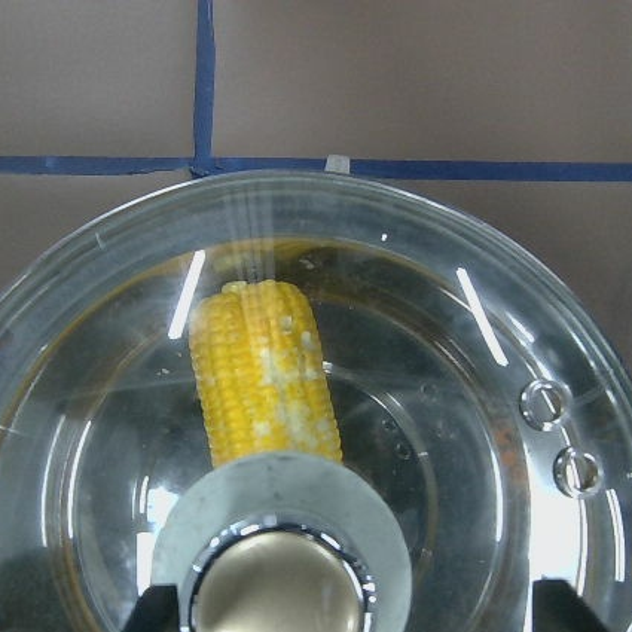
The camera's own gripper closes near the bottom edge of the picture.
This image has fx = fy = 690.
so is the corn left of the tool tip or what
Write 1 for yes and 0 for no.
1

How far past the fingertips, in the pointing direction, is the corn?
3.9 inches

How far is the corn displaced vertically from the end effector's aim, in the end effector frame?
1.7 inches up

